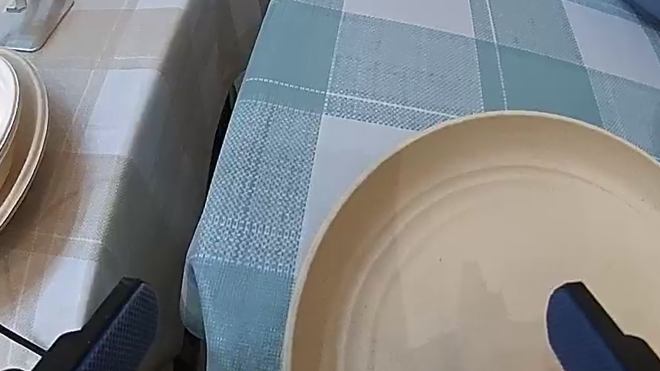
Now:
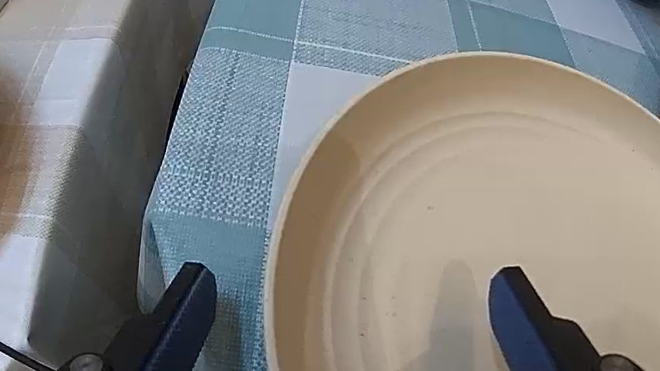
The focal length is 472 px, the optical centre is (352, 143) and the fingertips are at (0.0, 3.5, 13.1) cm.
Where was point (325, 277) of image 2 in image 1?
[341, 324]
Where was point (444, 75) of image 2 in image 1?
[466, 134]
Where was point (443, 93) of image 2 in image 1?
[465, 149]
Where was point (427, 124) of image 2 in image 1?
[448, 178]
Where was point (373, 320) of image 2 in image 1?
[383, 364]
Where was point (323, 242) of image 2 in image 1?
[341, 292]
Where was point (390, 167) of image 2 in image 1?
[410, 220]
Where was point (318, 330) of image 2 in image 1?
out of view
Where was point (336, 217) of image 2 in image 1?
[354, 268]
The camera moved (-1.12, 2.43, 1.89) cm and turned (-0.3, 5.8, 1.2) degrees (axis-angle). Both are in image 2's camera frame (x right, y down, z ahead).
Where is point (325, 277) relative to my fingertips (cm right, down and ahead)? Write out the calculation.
Match in image 1: (341, 324)
Lens distortion: too large to triangulate
Depth ~ 15.1 cm
Right of the camera = (x - centre x) * depth / focal length = (325 - 352) * 15.1 / 472 = -0.9 cm
Down from the camera = (y - centre y) * depth / focal length = (277 - 143) * 15.1 / 472 = 4.3 cm
From the fingertips = (right, down, depth) - fingertips = (-0.9, 4.3, 15.1) - (0.0, 3.5, 13.1) = (-0.9, 0.8, 2.0) cm
Between the fingers? no
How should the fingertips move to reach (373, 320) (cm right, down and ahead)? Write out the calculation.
Match in image 1: (383, 364)
Lens distortion: too large to triangulate
Depth ~ 15.0 cm
Right of the camera ~ 0.7 cm
Down from the camera ~ 5.9 cm
From the fingertips = (right, down, depth) - fingertips = (0.7, 5.9, 15.0) - (0.0, 3.5, 13.1) = (0.7, 2.4, 1.9) cm
Between the fingers? no
